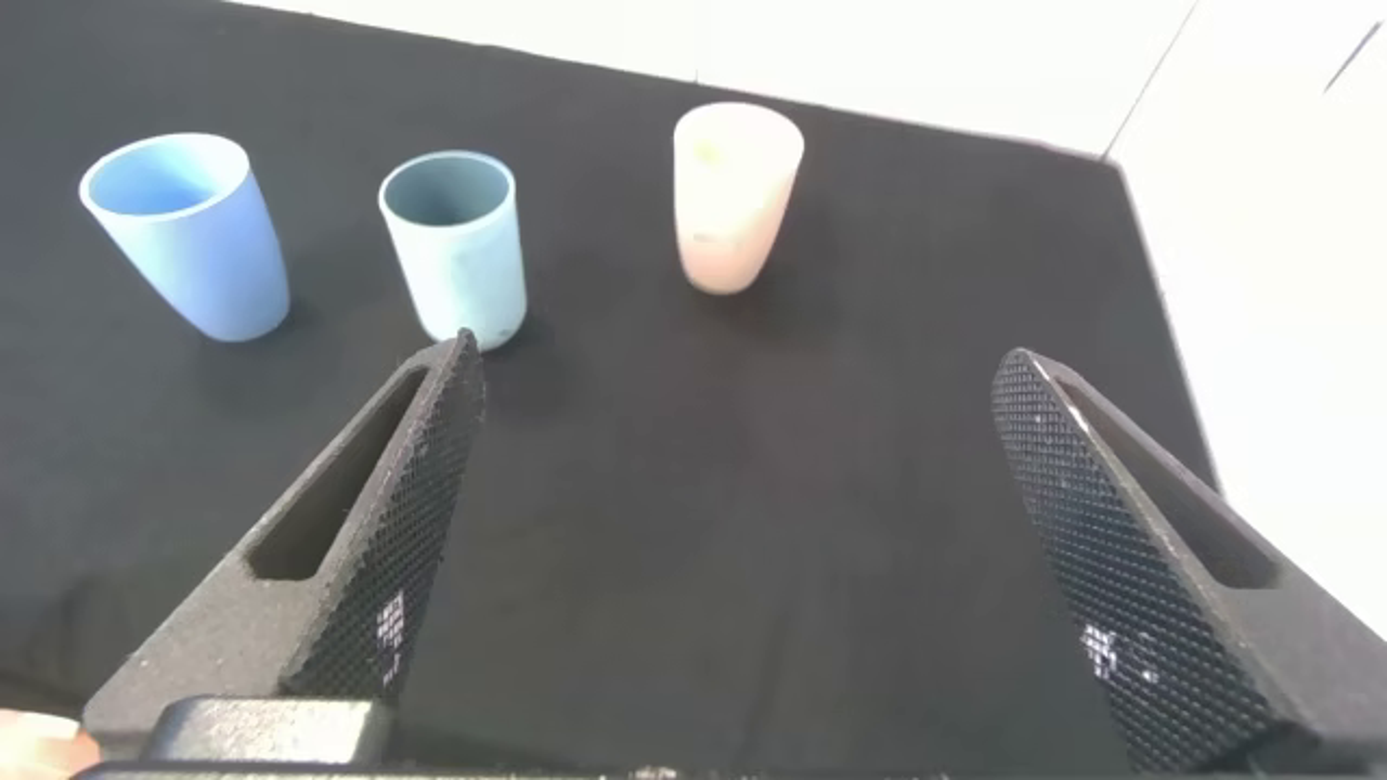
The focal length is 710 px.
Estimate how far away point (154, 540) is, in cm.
34.9
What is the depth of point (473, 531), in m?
0.365
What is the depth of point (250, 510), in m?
0.363
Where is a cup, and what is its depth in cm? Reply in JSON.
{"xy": [170, 196], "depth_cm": 40.2}
